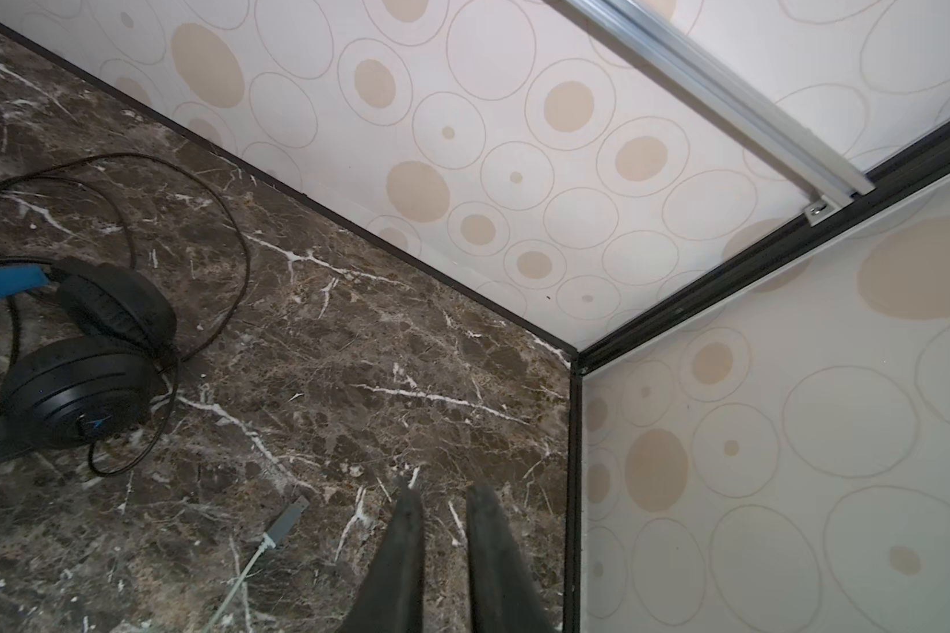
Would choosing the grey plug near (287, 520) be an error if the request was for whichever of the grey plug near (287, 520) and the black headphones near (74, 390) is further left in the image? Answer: yes
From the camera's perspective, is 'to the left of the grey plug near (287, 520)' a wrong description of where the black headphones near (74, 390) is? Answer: no
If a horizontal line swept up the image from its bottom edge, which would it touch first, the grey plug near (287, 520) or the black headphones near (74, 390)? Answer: the grey plug
